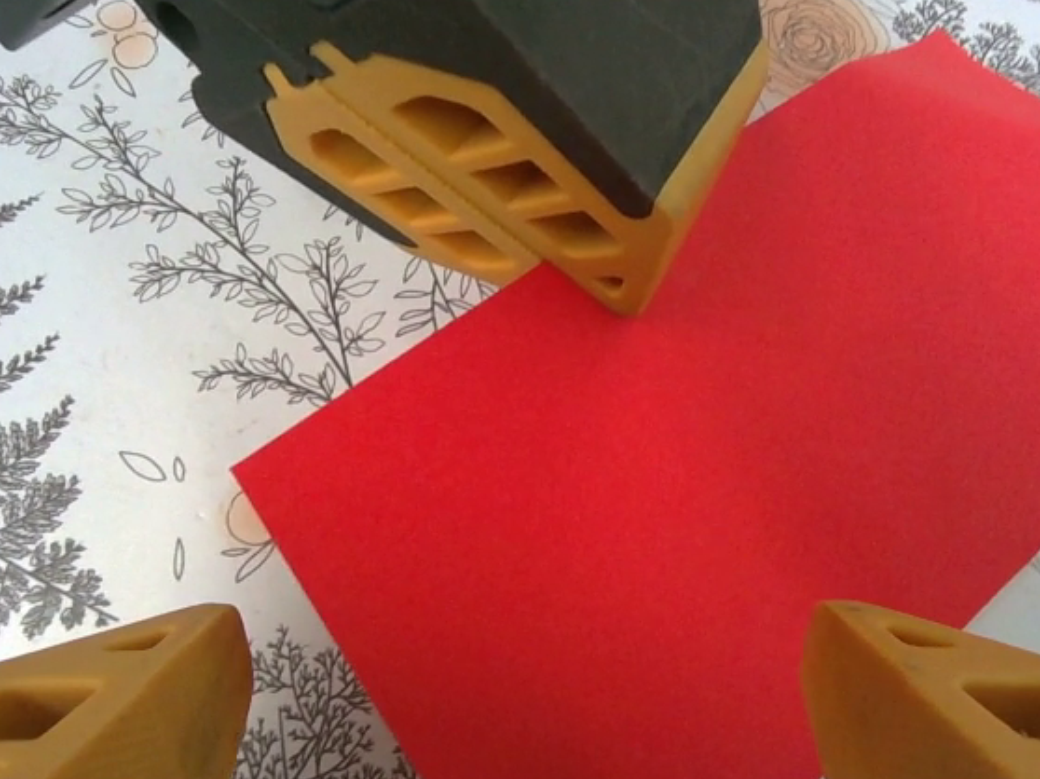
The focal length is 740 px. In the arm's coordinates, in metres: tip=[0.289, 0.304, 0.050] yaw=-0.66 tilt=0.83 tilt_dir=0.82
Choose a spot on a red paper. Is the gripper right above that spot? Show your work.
Red paper: at (567, 532)
Where the gripper would land: (512, 642)
Gap right in the picture ≈ 0.009 m
Gap up in the picture ≈ 0.017 m
Picture right, in the arm's axes = (cos(yaw), sin(yaw)) = (cos(-0.66), sin(-0.66)) = (0.790, -0.613)
Picture up, in the arm's axes = (-sin(yaw), cos(yaw)) = (0.613, 0.790)
Move = gap right × picture right + gap up × picture up = 0.009 × (0.790, -0.613) + 0.017 × (0.613, 0.790) = (0.018, 0.008) m
New position = tip + move = (0.289, 0.304) + (0.018, 0.008) = (0.307, 0.312) m
Length of the move = √(0.018² + 0.008²) = 0.01970 m
Lined up (within 0.02 m)? 0.01970 < 0.02, so yes
